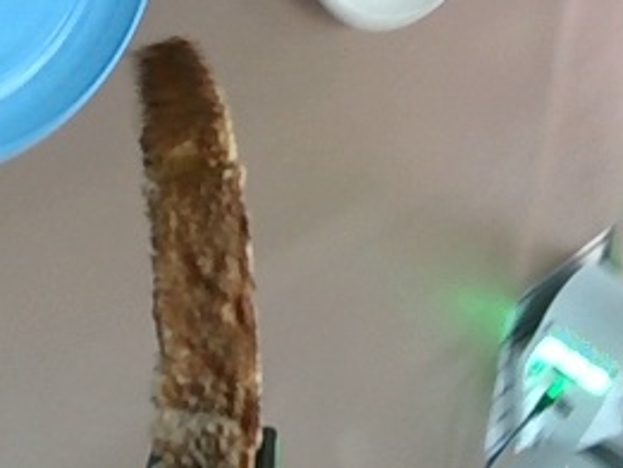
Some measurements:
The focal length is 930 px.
whether the surface at (383, 373) is farther from the viewer than the surface at (366, 84)
A. No
B. Yes
B. Yes
What depth does the camera see the surface at (213, 325) at?
A. 5.9 centimeters
B. 28.0 centimeters
C. 61.1 centimeters
D. 12.8 centimeters
D. 12.8 centimeters
Guess how far the surface at (366, 438) is from the lens.
A. 214.8 centimeters
B. 53.1 centimeters
C. 84.6 centimeters
D. 134.8 centimeters
C. 84.6 centimeters
Let me know the depth of the surface at (512, 228).
A. 88.4 centimeters
B. 159.0 centimeters
A. 88.4 centimeters
Which is farther away in this picture, the surface at (99, 204) or the surface at (476, 404)?
A. the surface at (476, 404)
B. the surface at (99, 204)
A. the surface at (476, 404)
Could you tell me how far apart the surface at (99, 204) and the surface at (366, 84) really are?
A. 7.0 centimeters
B. 10.2 centimeters
C. 21.7 centimeters
D. 14.9 centimeters
C. 21.7 centimeters
Using depth, how far is the surface at (213, 325) from the surface at (383, 373)?
A. 70.3 centimeters
B. 49.3 centimeters
C. 34.5 centimeters
D. 24.2 centimeters
A. 70.3 centimeters
